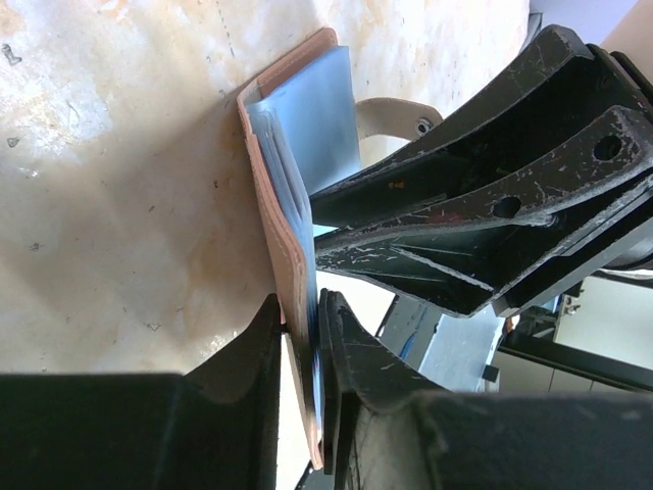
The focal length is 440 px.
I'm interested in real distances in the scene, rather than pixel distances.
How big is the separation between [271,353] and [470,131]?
0.12 m

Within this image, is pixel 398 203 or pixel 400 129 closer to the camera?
pixel 398 203

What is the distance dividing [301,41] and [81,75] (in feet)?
0.33

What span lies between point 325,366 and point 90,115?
9.0cm

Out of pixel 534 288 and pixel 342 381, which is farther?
pixel 534 288

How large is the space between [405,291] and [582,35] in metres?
0.60

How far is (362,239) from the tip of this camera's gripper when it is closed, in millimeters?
35

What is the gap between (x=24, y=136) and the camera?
3.95 inches

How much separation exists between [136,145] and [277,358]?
0.249ft

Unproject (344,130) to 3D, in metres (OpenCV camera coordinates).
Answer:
(0.008, -0.055, 0.214)

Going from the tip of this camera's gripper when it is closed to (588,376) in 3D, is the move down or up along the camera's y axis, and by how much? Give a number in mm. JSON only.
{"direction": "down", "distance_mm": 1226}

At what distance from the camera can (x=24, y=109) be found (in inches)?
3.91

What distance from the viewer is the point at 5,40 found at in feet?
0.31

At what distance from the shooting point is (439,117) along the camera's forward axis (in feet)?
0.70

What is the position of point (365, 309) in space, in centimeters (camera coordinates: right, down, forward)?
(2.6, 4.4, 30.4)

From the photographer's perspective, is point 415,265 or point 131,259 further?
point 415,265

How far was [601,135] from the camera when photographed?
0.14 m

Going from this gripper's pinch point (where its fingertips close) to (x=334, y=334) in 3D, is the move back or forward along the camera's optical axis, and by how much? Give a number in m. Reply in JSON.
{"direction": "back", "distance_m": 0.040}

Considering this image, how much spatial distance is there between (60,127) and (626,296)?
19.509 feet

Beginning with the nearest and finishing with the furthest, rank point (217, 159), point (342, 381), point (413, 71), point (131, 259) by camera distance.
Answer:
point (342, 381)
point (131, 259)
point (217, 159)
point (413, 71)

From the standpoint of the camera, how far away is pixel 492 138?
175mm

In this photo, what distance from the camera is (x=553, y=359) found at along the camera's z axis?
451.8 cm

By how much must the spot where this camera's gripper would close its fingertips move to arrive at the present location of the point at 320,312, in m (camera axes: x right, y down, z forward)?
(0.005, 0.001, -0.015)

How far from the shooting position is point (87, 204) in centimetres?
11.7

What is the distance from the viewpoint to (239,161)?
0.544ft

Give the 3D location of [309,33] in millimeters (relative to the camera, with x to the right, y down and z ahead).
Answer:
(-7, -90, 186)

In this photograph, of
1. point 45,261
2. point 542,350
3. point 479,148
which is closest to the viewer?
point 45,261
